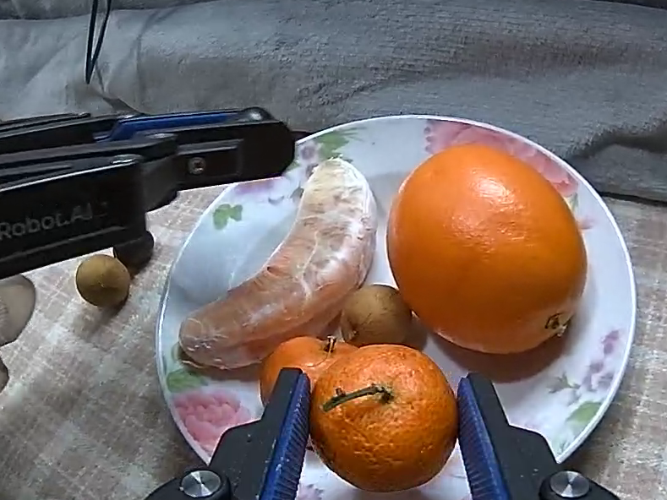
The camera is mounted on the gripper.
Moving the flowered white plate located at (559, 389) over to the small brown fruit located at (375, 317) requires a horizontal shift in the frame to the left.
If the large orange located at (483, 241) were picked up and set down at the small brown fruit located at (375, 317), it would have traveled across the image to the left.
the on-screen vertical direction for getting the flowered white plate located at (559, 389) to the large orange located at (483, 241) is up
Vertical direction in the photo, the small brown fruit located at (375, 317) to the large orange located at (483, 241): up.
